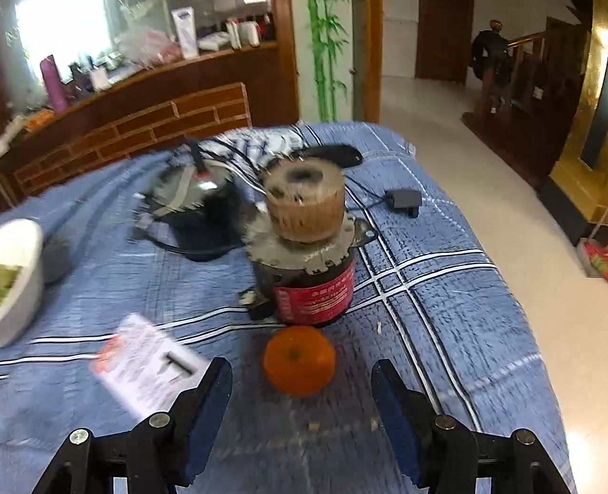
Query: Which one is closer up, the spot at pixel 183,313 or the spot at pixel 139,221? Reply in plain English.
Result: The spot at pixel 183,313, it seems.
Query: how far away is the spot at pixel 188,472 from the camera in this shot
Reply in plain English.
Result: I'd say 5.4 cm.
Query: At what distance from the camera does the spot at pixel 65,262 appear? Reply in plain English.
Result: Roughly 22.3 cm.
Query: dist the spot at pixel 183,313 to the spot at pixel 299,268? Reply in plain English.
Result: They're about 9.9 cm apart.
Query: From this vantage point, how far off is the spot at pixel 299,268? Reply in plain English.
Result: Depth: 13.1 cm.
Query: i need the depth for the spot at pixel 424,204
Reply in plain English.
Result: Roughly 23.0 cm from the viewpoint.
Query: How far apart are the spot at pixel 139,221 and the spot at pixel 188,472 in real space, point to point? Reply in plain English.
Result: About 25.3 cm, straight-line.
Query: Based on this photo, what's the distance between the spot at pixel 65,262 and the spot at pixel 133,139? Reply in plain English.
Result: 67.4 cm
